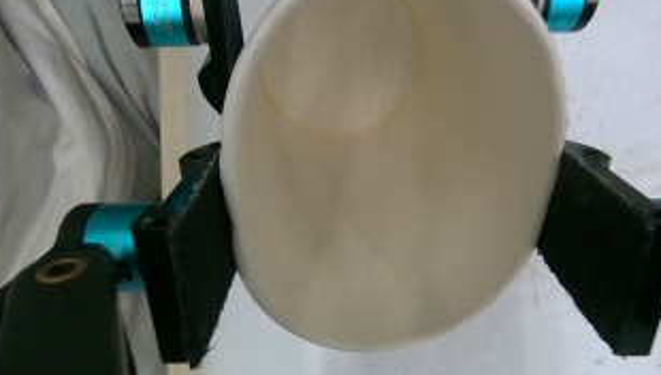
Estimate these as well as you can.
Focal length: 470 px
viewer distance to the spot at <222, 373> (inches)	8
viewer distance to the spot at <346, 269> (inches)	5
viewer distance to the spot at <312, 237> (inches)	5
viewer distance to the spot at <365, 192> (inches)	6
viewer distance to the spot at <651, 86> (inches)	9
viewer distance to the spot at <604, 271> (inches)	3
